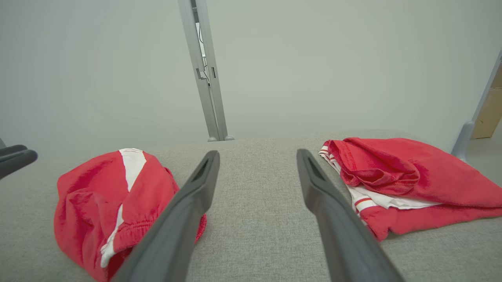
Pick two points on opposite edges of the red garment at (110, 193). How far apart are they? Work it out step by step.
True size ~ 19.4 cm
Opposite edges: (65, 253), (143, 152)
Size in the image = sqrt((143 - 65)**2 + (253 - 152)**2) = 128 px
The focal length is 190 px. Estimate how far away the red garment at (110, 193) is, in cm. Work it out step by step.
Depth = focal length * true size / size in the image = 190 * 19.4 / 128 = 28.8 cm
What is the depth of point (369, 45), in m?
0.608
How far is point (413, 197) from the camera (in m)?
0.227
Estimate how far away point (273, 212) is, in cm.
25.0
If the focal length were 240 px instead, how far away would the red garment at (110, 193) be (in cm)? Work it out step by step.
Depth = focal length * true size / size in the image = 240 * 19.4 / 128 = 36.4 cm
